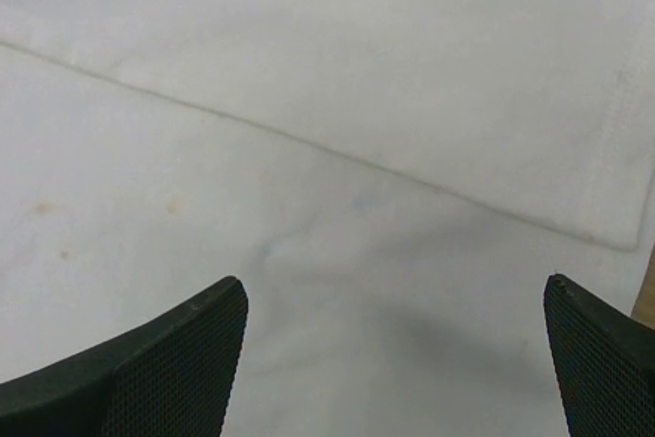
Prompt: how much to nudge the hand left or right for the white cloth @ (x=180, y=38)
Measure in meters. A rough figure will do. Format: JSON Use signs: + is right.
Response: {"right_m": -0.08}

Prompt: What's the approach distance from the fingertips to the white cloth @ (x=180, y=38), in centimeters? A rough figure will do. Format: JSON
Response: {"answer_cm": 10}

